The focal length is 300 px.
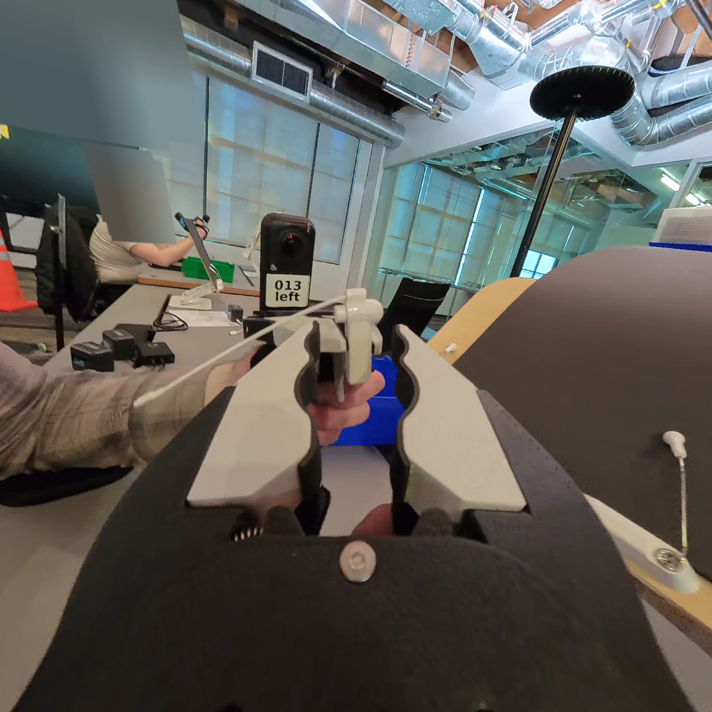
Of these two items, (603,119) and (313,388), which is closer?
(313,388)

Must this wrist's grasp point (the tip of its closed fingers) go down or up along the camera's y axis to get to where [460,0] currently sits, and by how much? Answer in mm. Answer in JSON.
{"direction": "up", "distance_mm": 2480}

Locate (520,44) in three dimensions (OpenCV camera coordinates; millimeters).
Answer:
(1315, -2484, 2384)

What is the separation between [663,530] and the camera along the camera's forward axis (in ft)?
0.63

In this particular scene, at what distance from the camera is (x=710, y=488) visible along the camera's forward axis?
196 mm

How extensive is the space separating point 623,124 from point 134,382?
150.98 inches

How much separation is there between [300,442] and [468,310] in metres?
0.38

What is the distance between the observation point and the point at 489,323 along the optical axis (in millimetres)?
372

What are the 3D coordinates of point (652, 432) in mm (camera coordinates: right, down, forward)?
(227, 59, 229)

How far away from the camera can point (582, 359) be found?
11.46 inches

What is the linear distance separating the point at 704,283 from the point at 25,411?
0.72 metres

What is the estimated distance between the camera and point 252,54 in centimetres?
339.2

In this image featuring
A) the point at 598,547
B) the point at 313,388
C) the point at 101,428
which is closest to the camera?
the point at 598,547

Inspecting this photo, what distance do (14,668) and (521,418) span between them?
423 mm

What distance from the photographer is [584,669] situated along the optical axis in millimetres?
39

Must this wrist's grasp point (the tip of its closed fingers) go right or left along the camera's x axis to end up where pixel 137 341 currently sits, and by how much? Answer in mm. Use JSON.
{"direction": "left", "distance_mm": 641}

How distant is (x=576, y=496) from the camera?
64 millimetres

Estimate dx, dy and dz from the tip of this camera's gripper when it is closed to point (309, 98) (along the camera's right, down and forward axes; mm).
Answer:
(-580, -3212, 3596)

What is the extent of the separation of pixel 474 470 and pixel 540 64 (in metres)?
3.70

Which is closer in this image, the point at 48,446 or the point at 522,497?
the point at 522,497

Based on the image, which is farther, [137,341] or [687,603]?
[137,341]

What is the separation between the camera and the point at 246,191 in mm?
4545

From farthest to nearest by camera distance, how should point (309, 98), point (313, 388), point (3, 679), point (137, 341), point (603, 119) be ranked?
point (309, 98) → point (603, 119) → point (137, 341) → point (3, 679) → point (313, 388)

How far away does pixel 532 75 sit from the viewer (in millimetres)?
2547

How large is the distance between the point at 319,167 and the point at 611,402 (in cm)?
559.8

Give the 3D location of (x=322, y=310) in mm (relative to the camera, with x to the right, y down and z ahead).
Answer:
(-26, -36, 233)

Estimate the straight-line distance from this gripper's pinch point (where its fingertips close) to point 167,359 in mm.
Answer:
800
